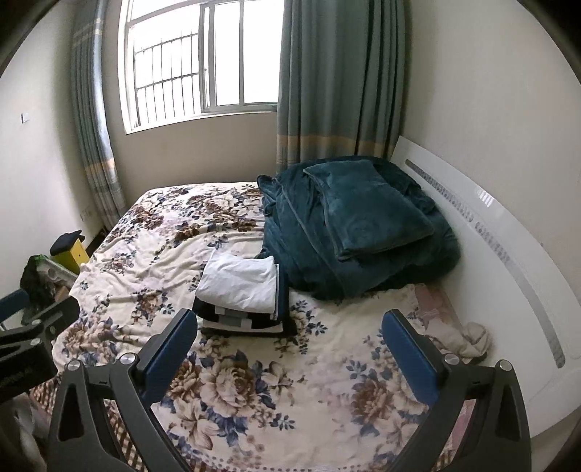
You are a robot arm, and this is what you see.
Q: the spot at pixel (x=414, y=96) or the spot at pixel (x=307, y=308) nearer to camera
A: spot at pixel (x=307, y=308)
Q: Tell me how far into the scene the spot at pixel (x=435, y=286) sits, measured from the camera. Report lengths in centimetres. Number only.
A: 87.9
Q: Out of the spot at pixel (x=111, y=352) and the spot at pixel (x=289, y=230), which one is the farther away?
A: spot at pixel (x=289, y=230)
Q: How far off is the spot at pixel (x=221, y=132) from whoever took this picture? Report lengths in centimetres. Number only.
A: 162.5
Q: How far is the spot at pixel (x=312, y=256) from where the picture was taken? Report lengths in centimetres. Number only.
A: 86.7
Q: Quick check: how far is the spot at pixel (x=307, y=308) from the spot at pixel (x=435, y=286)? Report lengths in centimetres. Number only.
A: 63.2
